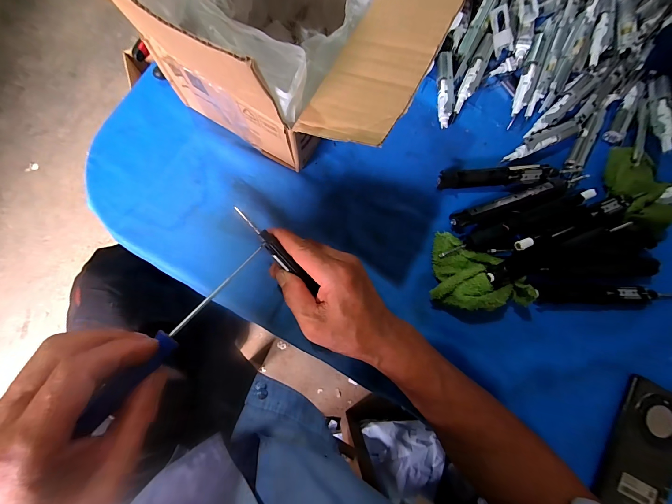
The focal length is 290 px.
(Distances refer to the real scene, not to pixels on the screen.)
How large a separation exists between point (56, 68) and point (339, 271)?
1382 mm

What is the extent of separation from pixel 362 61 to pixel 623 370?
423mm

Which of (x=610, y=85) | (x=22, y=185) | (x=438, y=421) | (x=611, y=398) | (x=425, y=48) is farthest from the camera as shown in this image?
(x=22, y=185)

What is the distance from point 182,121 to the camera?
0.337 metres

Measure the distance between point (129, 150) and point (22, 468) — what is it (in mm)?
298

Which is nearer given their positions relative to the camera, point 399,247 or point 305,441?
point 399,247

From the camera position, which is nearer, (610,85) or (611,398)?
(611,398)

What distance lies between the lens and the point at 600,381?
1.059 feet

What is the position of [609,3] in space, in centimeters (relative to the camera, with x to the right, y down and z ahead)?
(33.4, -30.4, 36.0)

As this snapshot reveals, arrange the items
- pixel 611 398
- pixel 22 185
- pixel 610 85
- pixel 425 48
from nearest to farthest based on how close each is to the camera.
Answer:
pixel 425 48 → pixel 611 398 → pixel 610 85 → pixel 22 185

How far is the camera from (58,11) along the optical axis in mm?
967

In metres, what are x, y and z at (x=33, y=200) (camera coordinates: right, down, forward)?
(-0.921, -0.156, 0.897)

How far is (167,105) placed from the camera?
338 millimetres

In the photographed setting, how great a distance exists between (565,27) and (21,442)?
1.944 ft

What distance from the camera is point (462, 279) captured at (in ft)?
1.009

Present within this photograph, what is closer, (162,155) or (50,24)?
(162,155)

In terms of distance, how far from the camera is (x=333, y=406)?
35.10 inches

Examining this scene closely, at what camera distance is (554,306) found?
332mm

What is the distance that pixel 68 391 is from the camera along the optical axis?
159mm

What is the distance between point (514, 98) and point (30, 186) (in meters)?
1.276

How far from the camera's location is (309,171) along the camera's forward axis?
34.4cm

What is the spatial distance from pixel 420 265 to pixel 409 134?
158 mm

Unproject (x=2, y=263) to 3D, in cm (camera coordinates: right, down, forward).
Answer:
(-99.6, 3.5, 88.0)
